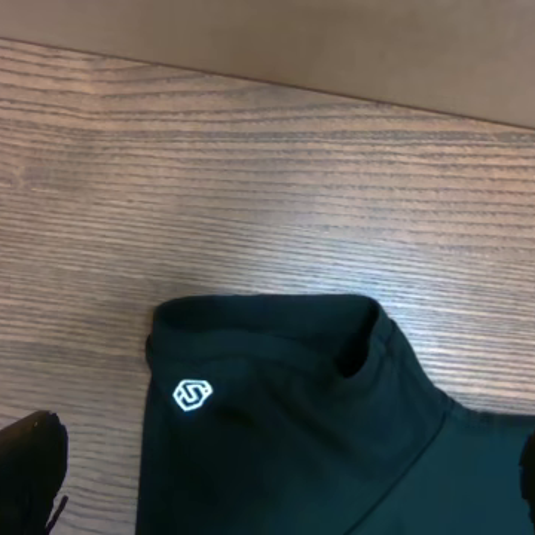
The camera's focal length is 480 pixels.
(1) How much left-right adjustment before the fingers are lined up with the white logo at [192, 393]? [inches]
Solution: Around 2.1in to the left.
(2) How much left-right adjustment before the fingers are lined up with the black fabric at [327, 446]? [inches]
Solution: Around 0.6in to the right.
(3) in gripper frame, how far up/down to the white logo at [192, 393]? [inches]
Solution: It's 3.7in down in the gripper's frame.
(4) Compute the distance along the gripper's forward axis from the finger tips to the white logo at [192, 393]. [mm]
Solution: That'd be 123mm.
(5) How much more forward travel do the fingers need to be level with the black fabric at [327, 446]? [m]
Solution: Roughly 0.114m ahead of the tips.
